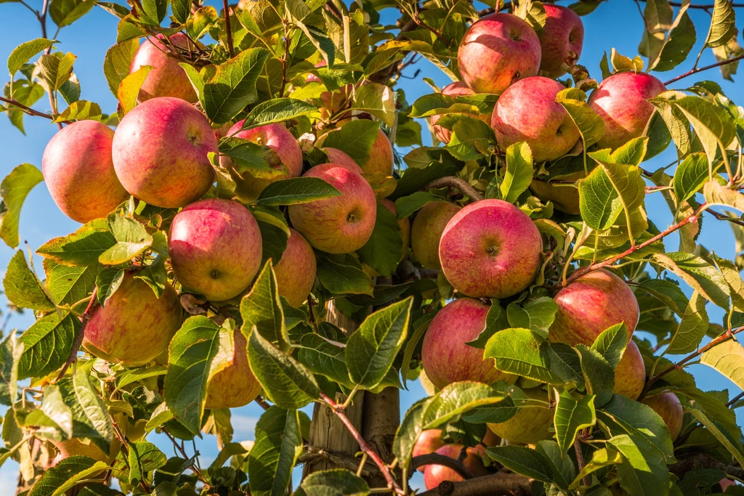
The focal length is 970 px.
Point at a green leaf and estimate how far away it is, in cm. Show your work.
Pixel: (195, 366)
Edge pixels: (179, 421), (211, 319)
Size in pixels = sqrt((211 - 179)^2 + (421 - 319)^2) = 107 px
True size: about 7.3 cm
Depth = focal length * true size / size in pixels = 970 * 7.3 / 107 = 66.2 cm
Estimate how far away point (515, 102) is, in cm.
87.8
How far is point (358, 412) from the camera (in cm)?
90.0
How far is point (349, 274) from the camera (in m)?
0.816
